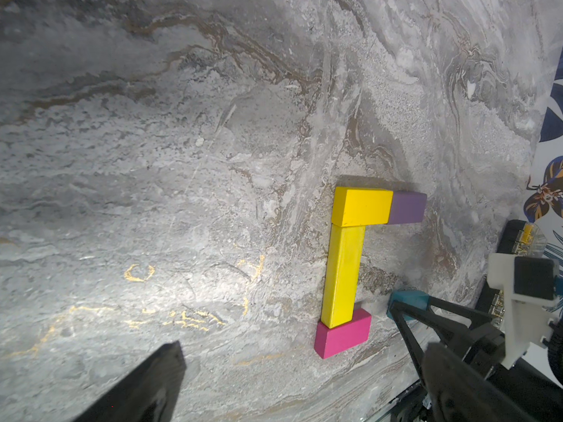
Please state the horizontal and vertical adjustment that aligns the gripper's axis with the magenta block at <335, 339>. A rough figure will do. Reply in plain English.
To center the magenta block at <335, 339> on the tool axis, the gripper moves 0.03 m right and 0.12 m down.
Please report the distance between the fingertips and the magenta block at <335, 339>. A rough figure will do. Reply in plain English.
Roughly 0.16 m.
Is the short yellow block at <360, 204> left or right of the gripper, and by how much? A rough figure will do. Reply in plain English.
Best guess: 0.05 m right.
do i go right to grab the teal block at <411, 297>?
Yep.
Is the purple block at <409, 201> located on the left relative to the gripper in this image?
Nope.
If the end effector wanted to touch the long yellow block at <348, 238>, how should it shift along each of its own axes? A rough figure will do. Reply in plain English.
Move the gripper 0.04 m right, 0.03 m down and 0.12 m forward.
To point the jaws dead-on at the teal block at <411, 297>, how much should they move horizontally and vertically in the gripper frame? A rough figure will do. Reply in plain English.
In the end effector's frame, pointing the fingers straight at the teal block at <411, 297> calls for a shift of 0.13 m right and 0.13 m down.
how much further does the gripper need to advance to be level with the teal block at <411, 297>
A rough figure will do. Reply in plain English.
Around 0.16 m to go.
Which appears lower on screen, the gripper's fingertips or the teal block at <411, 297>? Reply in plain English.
In the frame, the gripper's fingertips appear lower than the teal block at <411, 297>.
